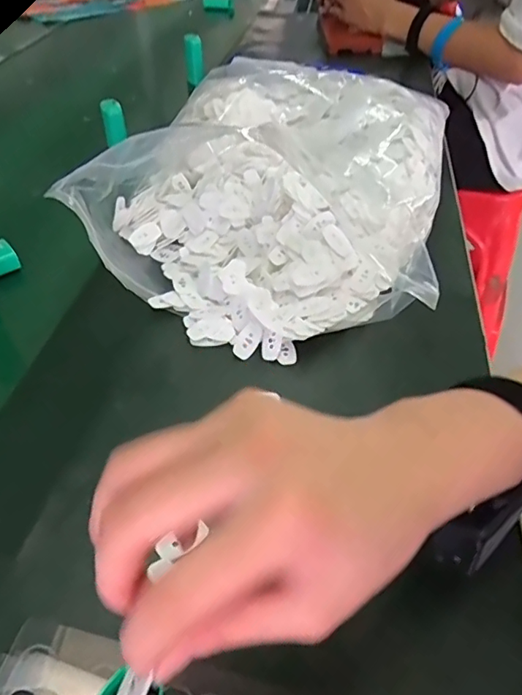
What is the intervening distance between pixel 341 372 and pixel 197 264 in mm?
160

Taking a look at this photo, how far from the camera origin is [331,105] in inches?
23.77

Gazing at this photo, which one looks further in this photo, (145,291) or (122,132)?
(122,132)

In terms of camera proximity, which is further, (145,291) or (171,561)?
(145,291)

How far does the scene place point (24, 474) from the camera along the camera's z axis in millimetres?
348

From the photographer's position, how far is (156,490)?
0.159 meters

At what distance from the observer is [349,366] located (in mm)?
418

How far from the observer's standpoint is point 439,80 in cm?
101.8

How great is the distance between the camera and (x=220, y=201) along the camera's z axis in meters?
0.508

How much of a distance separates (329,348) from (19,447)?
23.4cm

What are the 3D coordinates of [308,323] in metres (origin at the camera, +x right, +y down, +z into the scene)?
(0.037, -0.019, 0.419)

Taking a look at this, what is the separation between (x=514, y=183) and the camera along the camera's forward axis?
1.061 m

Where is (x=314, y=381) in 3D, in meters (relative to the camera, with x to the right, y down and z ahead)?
(0.041, 0.026, 0.411)

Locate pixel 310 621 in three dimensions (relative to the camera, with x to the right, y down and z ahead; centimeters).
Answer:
(1.6, 8.8, 17.1)

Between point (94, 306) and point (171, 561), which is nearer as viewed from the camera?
point (171, 561)

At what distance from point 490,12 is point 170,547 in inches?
45.20

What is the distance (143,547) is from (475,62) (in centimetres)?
106.7

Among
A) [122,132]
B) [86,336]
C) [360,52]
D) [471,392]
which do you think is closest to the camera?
[471,392]

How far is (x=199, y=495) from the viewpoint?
0.518 feet

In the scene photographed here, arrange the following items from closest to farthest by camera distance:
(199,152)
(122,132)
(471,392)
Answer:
(471,392)
(199,152)
(122,132)

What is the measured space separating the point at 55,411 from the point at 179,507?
252mm

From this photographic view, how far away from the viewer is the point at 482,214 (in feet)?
3.601

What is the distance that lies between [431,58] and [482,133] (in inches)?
6.56
